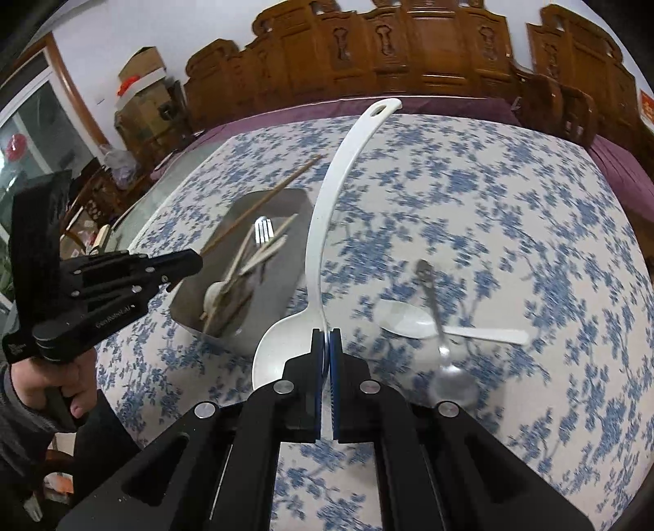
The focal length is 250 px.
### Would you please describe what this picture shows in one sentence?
A black gripper reaches over a table with a floral cloth, where several utensils and a grey container are lying, while a person's hand holds another black device at the left and carved wooden furniture stands behind.

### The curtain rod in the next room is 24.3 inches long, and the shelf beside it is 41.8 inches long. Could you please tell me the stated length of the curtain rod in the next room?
The curtain rod is 24.3 inches long.

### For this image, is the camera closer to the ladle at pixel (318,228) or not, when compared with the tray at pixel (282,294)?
yes

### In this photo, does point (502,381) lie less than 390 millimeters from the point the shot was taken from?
yes

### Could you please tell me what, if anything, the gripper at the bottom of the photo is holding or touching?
The gripper is holding a large white ladle between its jaws.

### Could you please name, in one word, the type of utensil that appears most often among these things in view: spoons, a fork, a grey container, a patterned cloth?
Spoon

